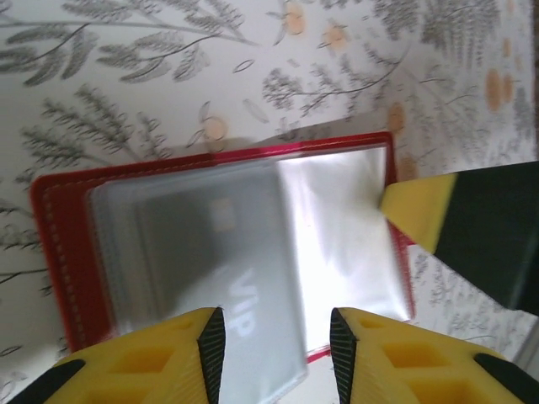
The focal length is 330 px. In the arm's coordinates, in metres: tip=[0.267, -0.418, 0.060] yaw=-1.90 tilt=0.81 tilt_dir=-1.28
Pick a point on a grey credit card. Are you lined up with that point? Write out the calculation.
Grey credit card: at (210, 252)
Spot straight below the gripper: (221, 297)
Error right in the image ≈ -0.005 m
Error up in the image ≈ 0.016 m
Image right, in the arm's axes = (cos(yaw), sin(yaw)) = (cos(-1.90), sin(-1.90)) = (-0.323, -0.946)
Image up, in the arm's axes = (-sin(yaw), cos(yaw)) = (0.946, -0.323)
Move = error right * image right + error up * image up = -0.005 * (-0.323, -0.946) + 0.016 * (0.946, -0.323) = (0.017, 0.000) m
Goal = tip + move = (0.267, -0.418) + (0.017, 0.000) = (0.284, -0.418) m
Distance to move = sqrt(0.017^2 + 0.000^2) = 0.017 m
Lined up (within 0.02 m)? 0.017 < 0.02, so yes
